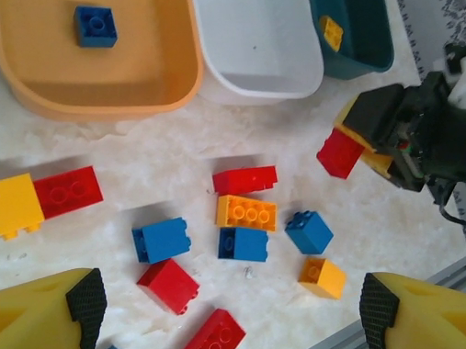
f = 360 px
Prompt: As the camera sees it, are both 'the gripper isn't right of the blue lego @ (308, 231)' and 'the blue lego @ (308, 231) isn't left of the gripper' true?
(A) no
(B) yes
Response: (B) yes

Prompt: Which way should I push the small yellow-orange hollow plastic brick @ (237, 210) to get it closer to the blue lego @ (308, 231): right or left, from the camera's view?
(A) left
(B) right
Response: (B) right

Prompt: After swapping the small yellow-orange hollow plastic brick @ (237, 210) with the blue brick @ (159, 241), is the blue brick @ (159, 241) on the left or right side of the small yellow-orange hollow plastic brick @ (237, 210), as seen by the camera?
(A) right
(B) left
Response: (A) right

